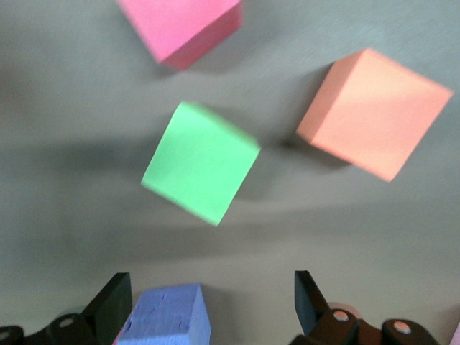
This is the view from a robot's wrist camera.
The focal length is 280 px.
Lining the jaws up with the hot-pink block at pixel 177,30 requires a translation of 2.0cm left and 14.2cm up.
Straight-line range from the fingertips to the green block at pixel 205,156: 7.3cm.
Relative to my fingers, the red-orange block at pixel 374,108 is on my right.
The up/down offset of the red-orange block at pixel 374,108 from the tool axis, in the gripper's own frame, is 9.8cm up.
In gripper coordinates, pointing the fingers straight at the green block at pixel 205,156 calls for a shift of 0.6cm left and 6.9cm up.
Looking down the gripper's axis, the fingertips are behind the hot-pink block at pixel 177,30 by 1.3cm.
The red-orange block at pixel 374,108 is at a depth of 16.7cm.
